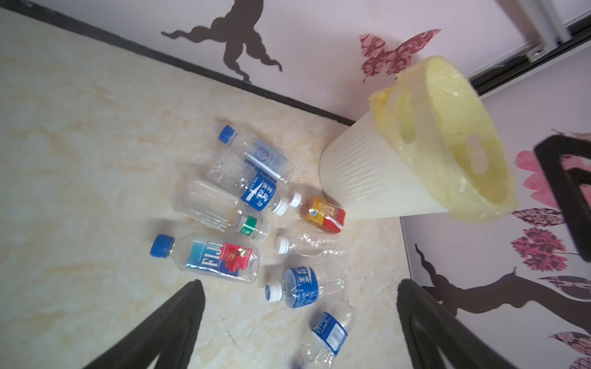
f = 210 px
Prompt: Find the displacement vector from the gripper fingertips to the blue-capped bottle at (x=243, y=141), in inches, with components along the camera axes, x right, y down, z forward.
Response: (-4.3, -4.5, 12.5)

